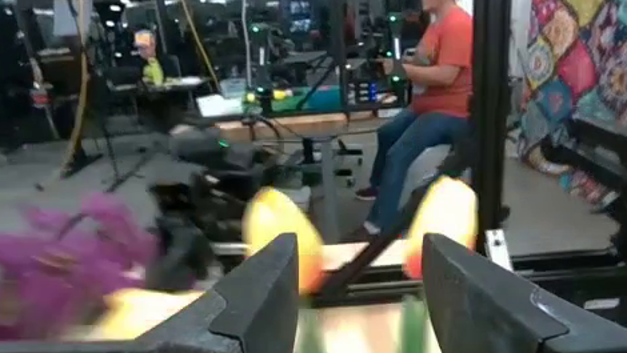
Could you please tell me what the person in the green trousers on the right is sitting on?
The trousers are blue; a rounded grey seat.

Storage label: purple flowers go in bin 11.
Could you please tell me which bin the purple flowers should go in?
The purple flowers should go in bin 11.

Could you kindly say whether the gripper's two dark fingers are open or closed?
Open, with a gap between them.

Tell me how far into the scene the table seen at (279,129) sits, measured from the camera. Use m.
The estimated depth of the table seen at (279,129) from the camera is 1.87 m.

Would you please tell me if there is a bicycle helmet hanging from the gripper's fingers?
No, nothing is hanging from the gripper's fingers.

